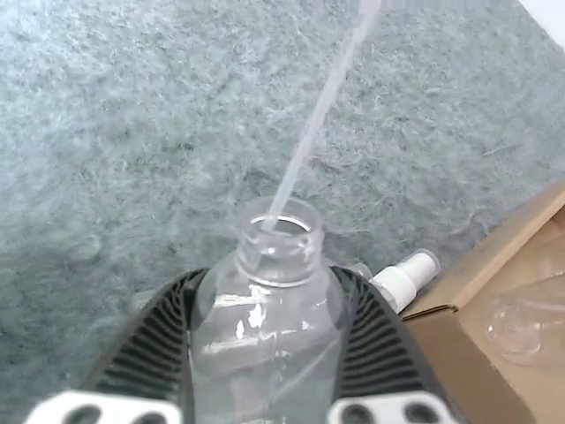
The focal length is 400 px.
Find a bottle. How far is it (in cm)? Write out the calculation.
Pixel: (524, 330)
Endpoints: (525, 286), (525, 365)
Apparent size = 365 − 286 = 79 px
True size ≈ 4.7 cm
Depth = focal length × true size / apparent size = 400 × 4.7 / 79 = 23.8 cm
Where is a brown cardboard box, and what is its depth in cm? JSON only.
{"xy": [493, 390], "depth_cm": 17.6}
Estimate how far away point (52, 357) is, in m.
0.17
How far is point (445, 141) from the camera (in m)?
0.28
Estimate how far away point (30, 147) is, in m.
0.20
